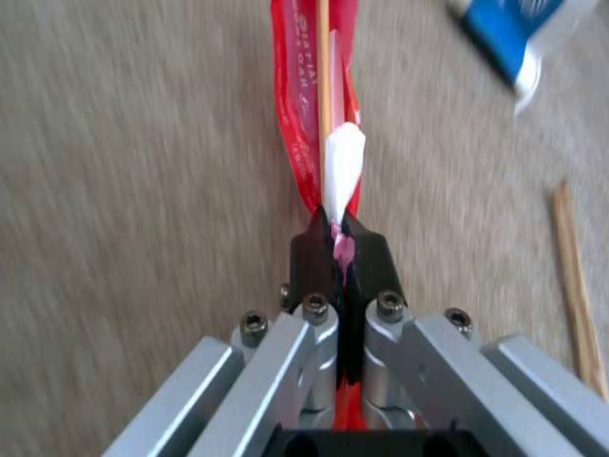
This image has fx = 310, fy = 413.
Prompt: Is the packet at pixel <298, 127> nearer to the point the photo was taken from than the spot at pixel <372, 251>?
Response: No

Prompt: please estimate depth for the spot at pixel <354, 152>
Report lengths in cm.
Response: 13.0 centimeters

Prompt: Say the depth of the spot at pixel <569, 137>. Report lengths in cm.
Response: 35.6 centimeters

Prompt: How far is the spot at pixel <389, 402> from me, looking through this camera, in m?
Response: 0.094 meters

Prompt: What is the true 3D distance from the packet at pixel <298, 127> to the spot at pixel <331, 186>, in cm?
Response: 3.2 centimeters

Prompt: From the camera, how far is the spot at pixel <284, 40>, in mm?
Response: 141 millimeters

